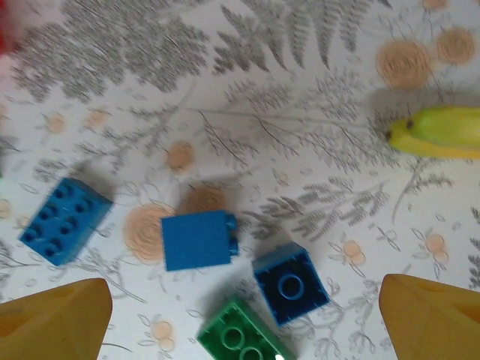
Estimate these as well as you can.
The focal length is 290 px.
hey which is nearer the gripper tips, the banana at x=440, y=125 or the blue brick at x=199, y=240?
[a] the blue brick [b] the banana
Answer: [a]
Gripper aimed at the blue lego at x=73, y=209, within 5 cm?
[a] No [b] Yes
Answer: [a]
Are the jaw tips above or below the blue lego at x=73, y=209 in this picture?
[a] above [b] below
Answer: [b]
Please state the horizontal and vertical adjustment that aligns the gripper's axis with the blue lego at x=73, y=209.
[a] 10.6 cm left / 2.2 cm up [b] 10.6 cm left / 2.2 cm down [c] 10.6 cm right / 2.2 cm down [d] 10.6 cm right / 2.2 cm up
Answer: [b]
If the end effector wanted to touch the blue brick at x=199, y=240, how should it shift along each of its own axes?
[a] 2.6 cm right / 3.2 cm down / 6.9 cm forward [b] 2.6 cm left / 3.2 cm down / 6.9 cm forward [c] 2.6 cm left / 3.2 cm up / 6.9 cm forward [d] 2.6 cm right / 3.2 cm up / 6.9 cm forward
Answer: [b]
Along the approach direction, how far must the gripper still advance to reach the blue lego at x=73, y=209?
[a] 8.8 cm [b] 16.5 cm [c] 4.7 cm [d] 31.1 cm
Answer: [a]
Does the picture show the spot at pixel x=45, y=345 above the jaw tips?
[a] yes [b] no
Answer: [b]
